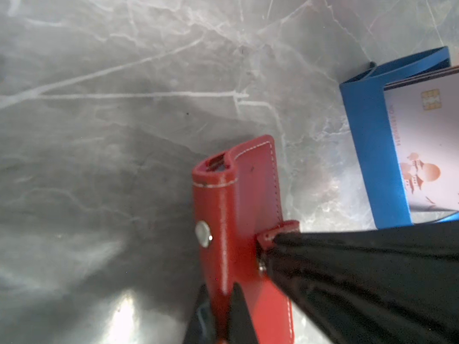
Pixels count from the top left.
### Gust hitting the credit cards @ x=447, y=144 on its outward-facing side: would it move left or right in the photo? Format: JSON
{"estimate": "left"}

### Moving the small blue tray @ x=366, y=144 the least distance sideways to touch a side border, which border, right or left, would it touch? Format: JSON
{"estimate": "right"}

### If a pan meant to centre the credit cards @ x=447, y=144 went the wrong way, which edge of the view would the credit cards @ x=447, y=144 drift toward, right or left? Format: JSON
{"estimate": "right"}

